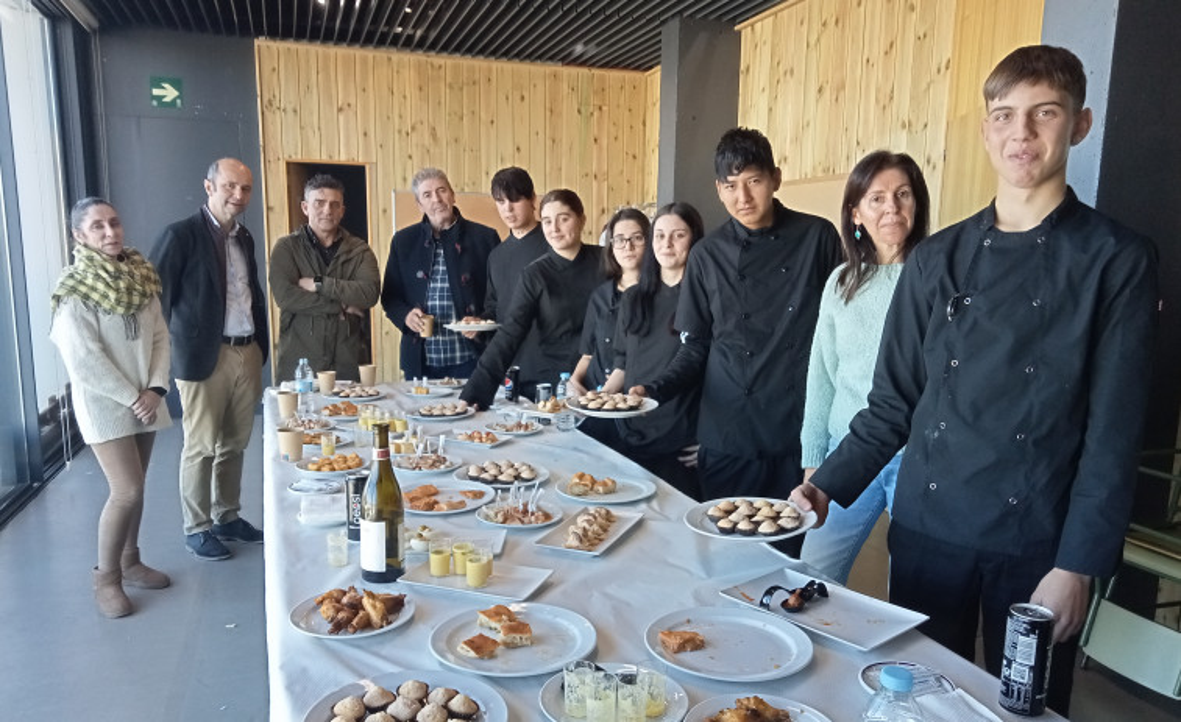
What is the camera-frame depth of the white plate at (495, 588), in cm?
149.3
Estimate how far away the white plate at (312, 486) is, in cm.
208.4
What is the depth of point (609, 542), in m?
1.728
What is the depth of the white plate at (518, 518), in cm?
184.0
